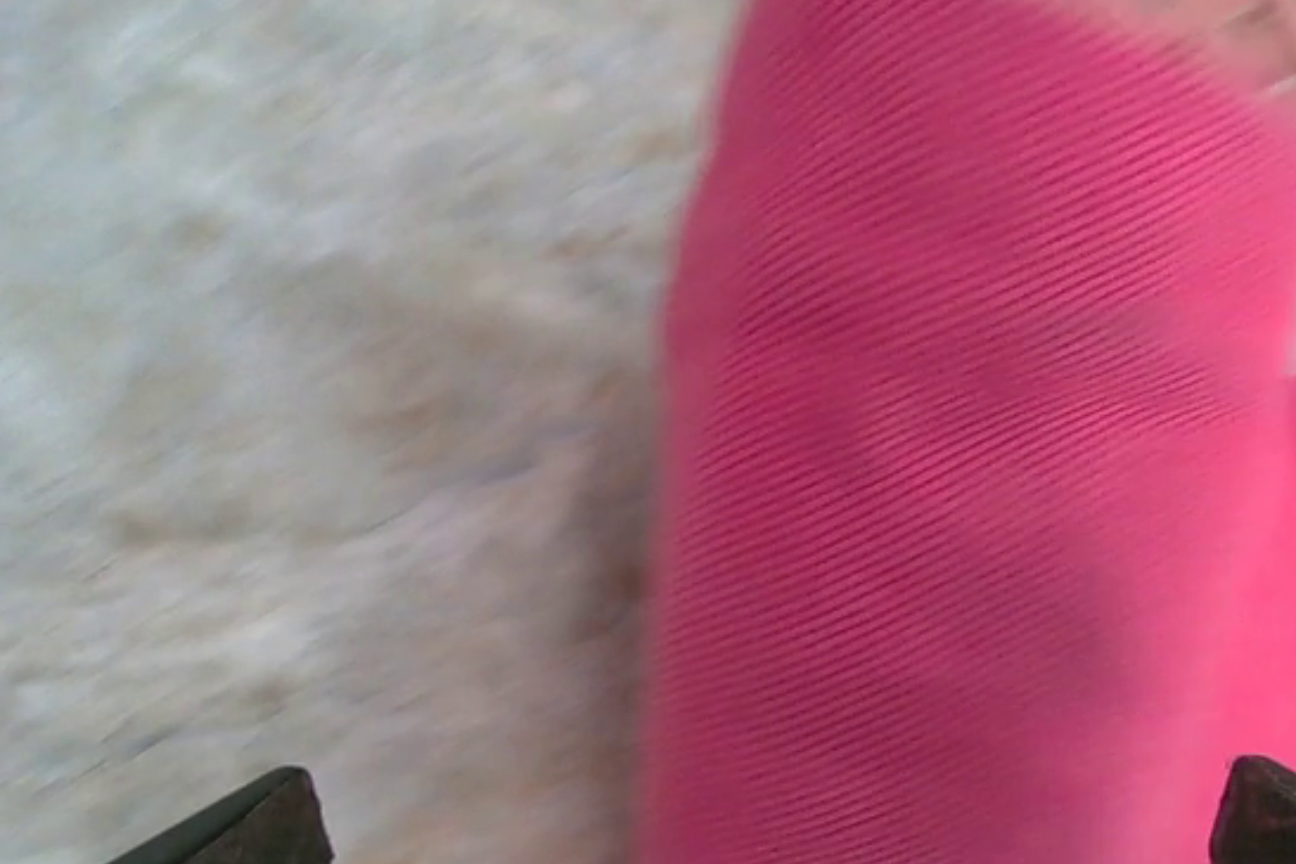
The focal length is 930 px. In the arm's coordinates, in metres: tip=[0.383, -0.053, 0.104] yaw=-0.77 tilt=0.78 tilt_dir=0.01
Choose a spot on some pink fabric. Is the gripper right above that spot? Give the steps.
Pink fabric: at (1019, 547)
Where the gripper would land: (640, 762)
Error right in the picture ≈ 0.027 m
Error up in the picture ≈ 0.027 m
Picture right, in the arm's axes = (cos(yaw), sin(yaw)) = (cos(-0.77), sin(-0.77)) = (0.718, -0.696)
Picture up, in the arm's axes = (-sin(yaw), cos(yaw)) = (0.696, 0.718)
Move = error right × picture right + error up × picture up = 0.027 × (0.718, -0.696) + 0.027 × (0.696, 0.718) = (0.038, 0.001) m
New position = tip + move = (0.383, -0.053) + (0.038, 0.001) = (0.421, -0.052) m
Length of the move = √(0.038² + 0.001²) = 0.038 m
Lined up (within 0.02 m)? 0.038 ≥ 0.02, so no
